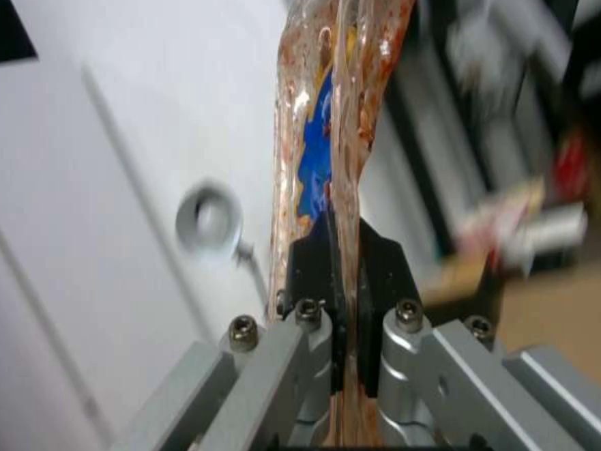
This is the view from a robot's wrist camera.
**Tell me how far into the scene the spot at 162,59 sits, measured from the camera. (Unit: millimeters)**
977

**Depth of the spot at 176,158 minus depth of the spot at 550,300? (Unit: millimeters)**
567

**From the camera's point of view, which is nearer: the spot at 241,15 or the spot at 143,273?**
spot at 241,15

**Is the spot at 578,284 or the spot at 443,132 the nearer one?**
spot at 578,284

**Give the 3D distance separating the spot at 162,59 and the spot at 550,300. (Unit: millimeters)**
1041

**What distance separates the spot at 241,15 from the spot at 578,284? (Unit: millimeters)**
777

